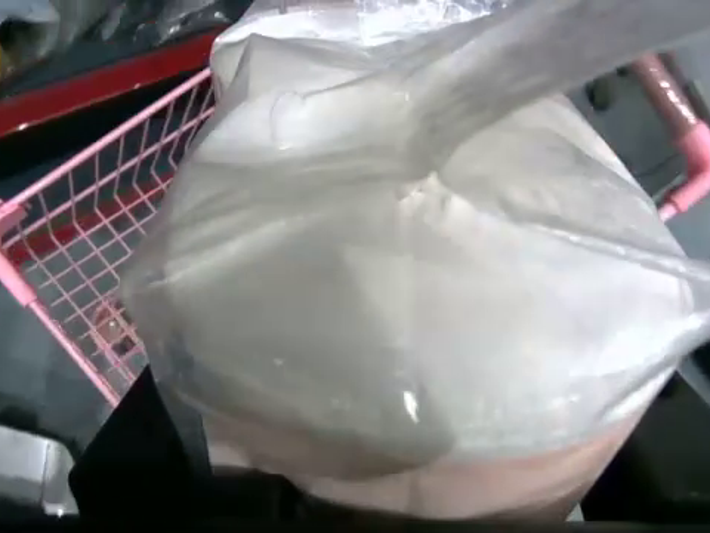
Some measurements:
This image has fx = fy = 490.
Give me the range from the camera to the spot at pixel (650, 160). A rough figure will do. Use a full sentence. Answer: The camera sees the spot at pixel (650, 160) at a depth of 1.57 m.
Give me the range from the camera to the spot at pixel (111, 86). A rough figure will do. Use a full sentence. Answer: The spot at pixel (111, 86) appears at a camera distance of 0.65 m.
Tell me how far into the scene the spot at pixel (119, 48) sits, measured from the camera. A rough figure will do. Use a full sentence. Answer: Judging by eye, the spot at pixel (119, 48) is 0.63 m from the camera.
